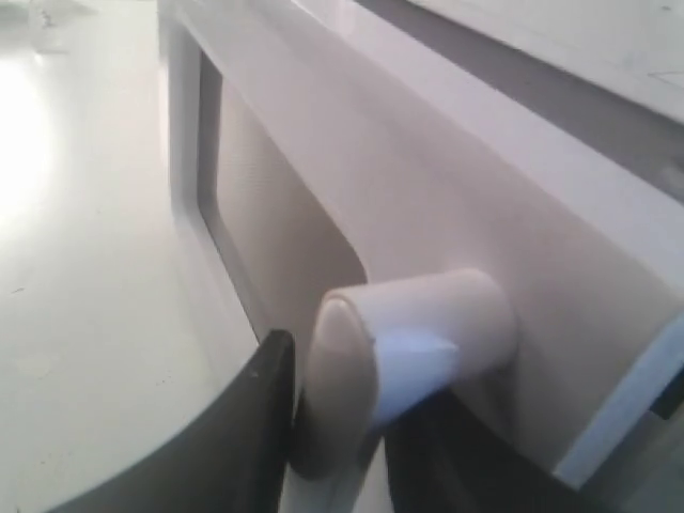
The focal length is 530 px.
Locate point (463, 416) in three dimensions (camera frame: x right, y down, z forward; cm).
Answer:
(1.9, 2.9, 8.4)

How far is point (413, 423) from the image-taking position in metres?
0.086

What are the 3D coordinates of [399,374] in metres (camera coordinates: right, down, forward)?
(0.009, 0.022, 0.084)

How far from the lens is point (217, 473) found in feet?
0.213

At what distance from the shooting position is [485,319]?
0.094 meters

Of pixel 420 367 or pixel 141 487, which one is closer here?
pixel 141 487

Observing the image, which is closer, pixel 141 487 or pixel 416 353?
pixel 141 487

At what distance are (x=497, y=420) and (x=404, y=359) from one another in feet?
0.096

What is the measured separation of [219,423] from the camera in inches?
3.09

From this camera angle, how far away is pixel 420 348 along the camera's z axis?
86 millimetres

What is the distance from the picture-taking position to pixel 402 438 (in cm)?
9.3

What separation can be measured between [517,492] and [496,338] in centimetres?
3.3

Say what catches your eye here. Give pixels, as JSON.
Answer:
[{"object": "handle", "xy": [353, 374]}]

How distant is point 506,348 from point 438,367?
16mm

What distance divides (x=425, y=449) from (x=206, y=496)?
0.032 meters

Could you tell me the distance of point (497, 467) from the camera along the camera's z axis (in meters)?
0.070

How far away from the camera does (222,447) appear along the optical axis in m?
0.072
